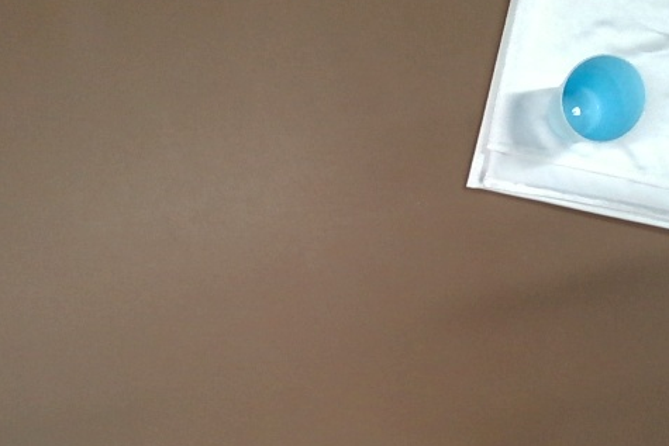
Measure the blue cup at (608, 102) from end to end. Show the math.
Physical span ~ 7.5 cm
Opposite edges: (574, 69), (632, 126)
Apparent span = sqrt((632 - 574)**2 + (126 - 69)**2) = 81 px
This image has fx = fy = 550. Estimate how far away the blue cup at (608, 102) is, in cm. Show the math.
Distance = focal length * physical span / apparent span = 550 * 7.5 / 81 = 50.9 cm
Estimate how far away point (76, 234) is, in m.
0.602
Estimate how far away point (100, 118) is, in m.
0.582
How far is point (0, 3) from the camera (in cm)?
56.8
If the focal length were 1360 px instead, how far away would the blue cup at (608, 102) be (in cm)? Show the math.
Distance = focal length * physical span / apparent span = 1360 * 7.5 / 81 = 125.9 cm
